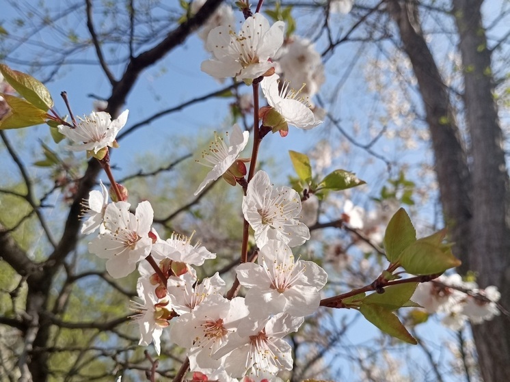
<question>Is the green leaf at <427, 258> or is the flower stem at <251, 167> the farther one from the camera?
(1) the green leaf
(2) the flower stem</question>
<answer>(2)</answer>
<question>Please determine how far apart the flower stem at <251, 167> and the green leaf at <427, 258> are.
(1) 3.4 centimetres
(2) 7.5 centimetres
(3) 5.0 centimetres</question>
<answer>(2)</answer>
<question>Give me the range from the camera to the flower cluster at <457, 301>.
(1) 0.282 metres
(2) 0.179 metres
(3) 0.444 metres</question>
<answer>(3)</answer>
